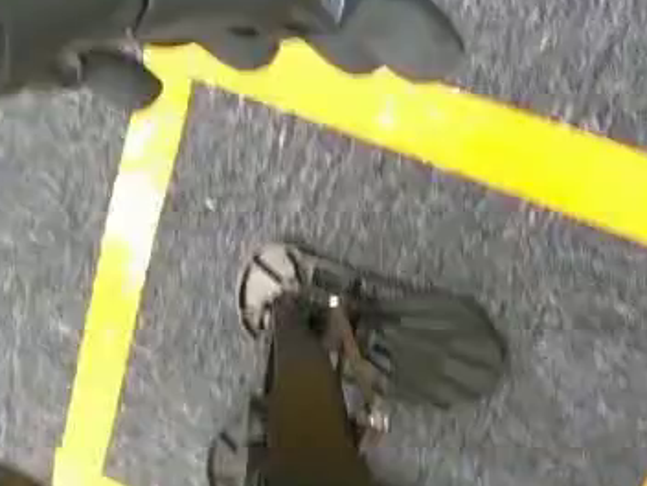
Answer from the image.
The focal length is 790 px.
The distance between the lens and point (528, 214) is 56.1 cm.
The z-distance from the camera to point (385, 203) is 60.2 cm.
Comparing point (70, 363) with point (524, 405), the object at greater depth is point (70, 363).
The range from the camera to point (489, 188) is 56.9 cm.
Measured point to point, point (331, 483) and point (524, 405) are 28.0 cm apart.
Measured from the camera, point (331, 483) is 34.4 cm away.
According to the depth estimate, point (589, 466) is 57.3 cm from the camera.
